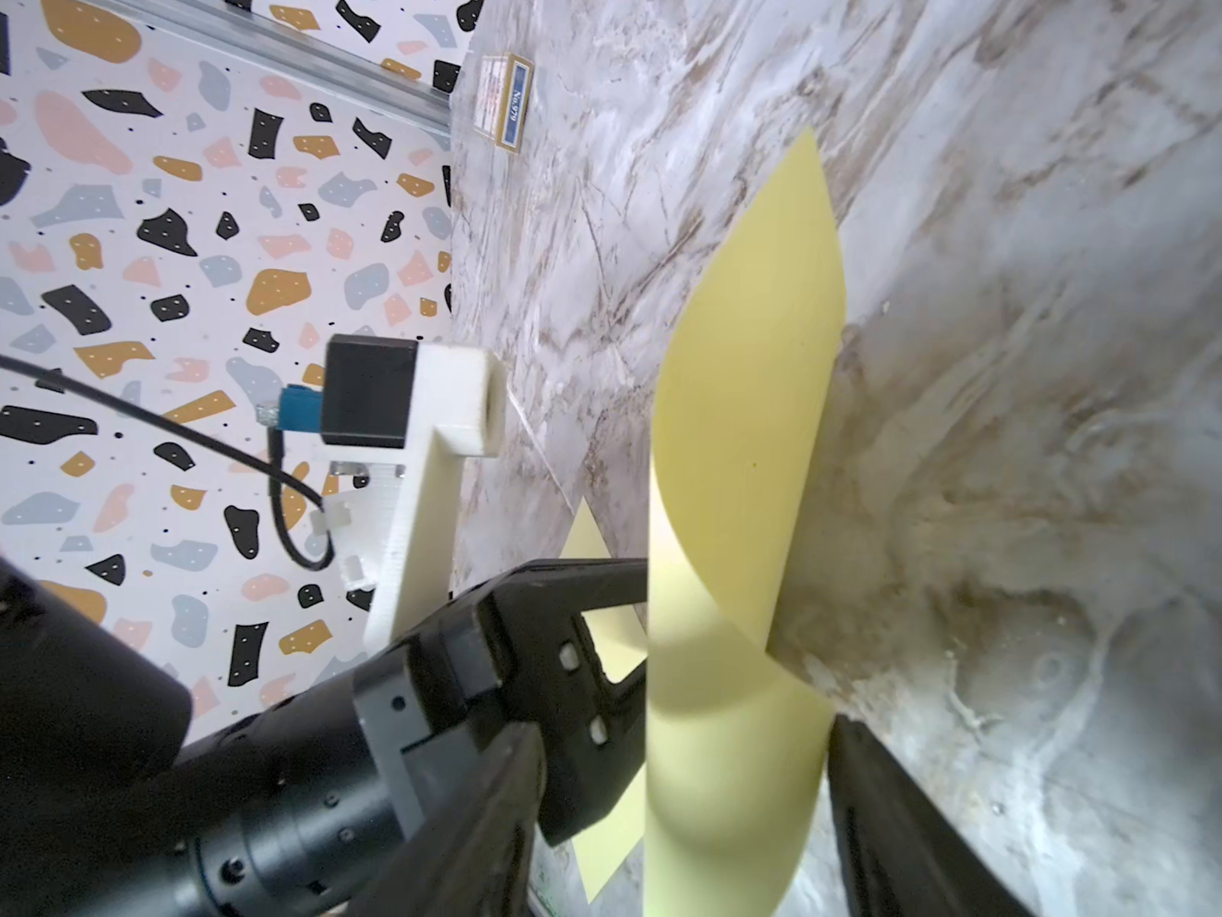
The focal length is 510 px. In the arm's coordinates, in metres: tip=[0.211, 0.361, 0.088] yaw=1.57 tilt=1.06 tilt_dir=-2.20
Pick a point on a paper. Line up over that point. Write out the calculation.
Paper: pixel (607, 842)
Where the gripper would land: (912, 676)
Gap right in the picture ≈ -0.169 m
Gap up in the picture ≈ -0.120 m
Picture right, in the arm's axes = (cos(yaw), sin(yaw)) = (cos(1.57), sin(1.57)) = (0.001, 1.000)
Picture up, in the arm's axes = (-sin(yaw), cos(yaw)) = (-1.000, 0.001)
Move = gap right * picture right + gap up * picture up = -0.169 * (0.001, 1.000) + (-0.120) * (-1.000, 0.001) = (0.120, -0.169) m
New position = tip + move = (0.211, 0.361) + (0.120, -0.169) = (0.331, 0.192) m
Distance to move = sqrt(0.120^2 + (-0.169)^2) = 0.207 m
Lined up before moving (within 0.02 m)? 0.207 >= 0.02, so no
